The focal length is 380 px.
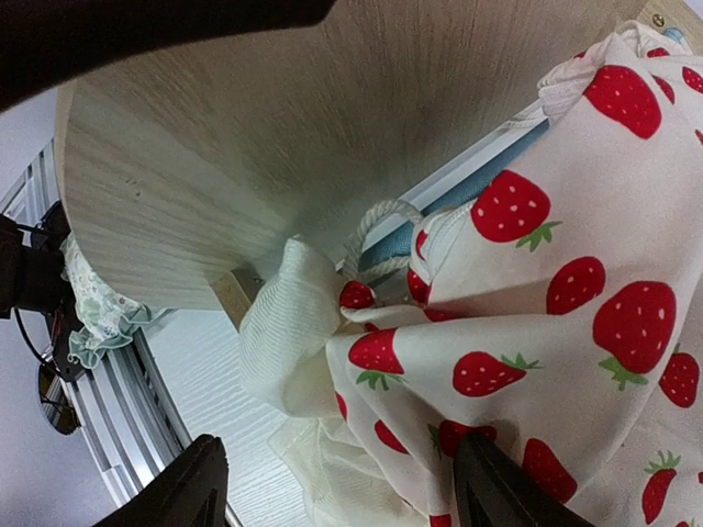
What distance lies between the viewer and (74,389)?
30.3 centimetres

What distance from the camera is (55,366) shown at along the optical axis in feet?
1.017

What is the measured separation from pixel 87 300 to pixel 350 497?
269 mm

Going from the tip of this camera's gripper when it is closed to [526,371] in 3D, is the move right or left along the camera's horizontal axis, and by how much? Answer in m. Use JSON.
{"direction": "right", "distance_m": 0.044}

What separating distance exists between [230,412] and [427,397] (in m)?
0.228

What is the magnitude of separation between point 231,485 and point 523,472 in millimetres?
271

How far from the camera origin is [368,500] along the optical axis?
4.66 inches

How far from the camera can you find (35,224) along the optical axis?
0.362 metres

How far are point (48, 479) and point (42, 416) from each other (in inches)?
3.09

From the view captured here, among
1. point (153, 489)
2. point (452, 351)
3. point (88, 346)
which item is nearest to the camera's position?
point (153, 489)

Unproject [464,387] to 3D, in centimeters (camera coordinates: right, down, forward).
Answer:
(3.0, 3.1, 8.8)

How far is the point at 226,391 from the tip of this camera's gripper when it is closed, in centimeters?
21.5

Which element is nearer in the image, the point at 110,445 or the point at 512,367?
the point at 512,367

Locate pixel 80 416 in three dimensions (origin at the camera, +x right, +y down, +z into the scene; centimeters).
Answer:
(-26.5, 15.3, 29.5)

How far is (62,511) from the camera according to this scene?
11.20 inches

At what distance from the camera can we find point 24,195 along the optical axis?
38.7 centimetres

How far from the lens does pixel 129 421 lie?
0.285m

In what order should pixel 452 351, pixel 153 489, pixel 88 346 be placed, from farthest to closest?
pixel 88 346
pixel 452 351
pixel 153 489

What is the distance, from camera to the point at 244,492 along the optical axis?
10.23 inches

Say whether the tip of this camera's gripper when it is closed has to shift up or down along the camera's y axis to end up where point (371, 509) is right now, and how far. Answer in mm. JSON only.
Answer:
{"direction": "down", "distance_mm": 36}

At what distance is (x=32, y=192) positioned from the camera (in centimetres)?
38.3

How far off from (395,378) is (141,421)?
29.0 centimetres

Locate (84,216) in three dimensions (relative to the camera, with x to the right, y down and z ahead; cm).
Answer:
(-6.0, -1.1, 7.3)

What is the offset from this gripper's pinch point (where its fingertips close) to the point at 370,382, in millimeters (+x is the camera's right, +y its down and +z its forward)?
(8, -20, 6)

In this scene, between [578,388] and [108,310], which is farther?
[108,310]

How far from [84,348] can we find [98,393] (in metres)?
0.057

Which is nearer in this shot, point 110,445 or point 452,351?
point 452,351
